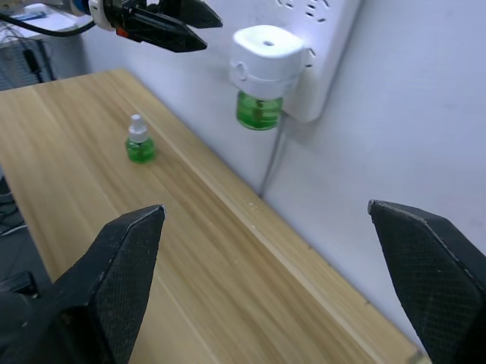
> In this picture, how far from the camera is the small green bottle seen at (140, 148)? Give it in m. Just the number.
0.480
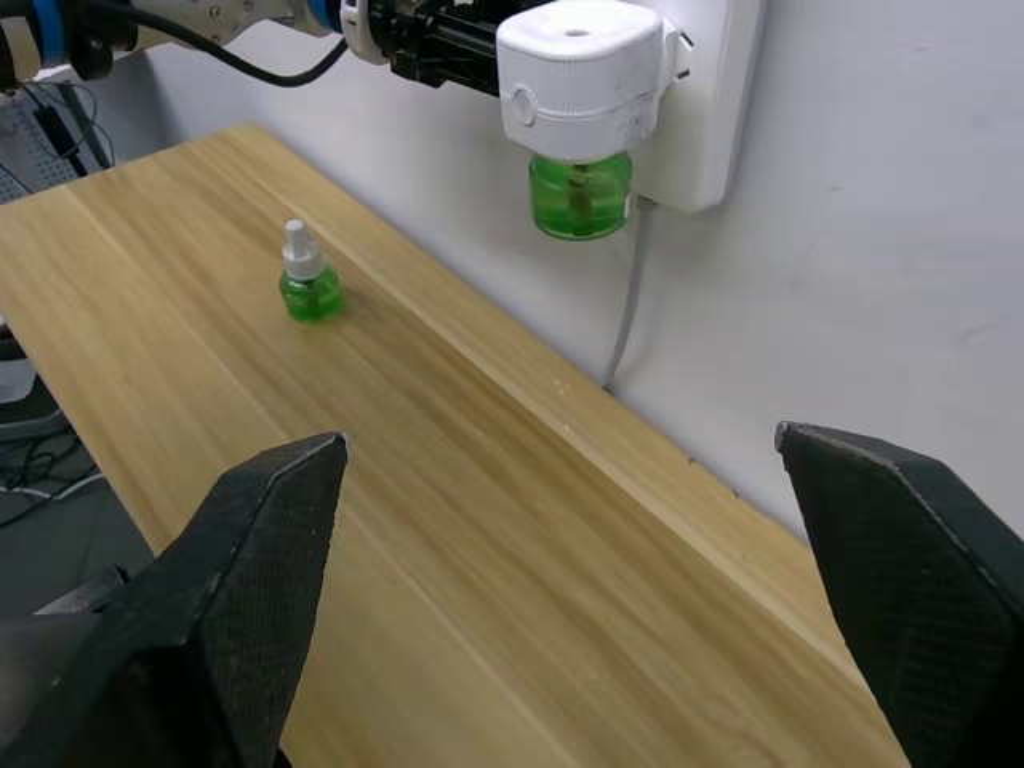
> In this picture, how far from the camera is the small green bottle seen at (311, 287)? Give it in m. Just the number.
0.479
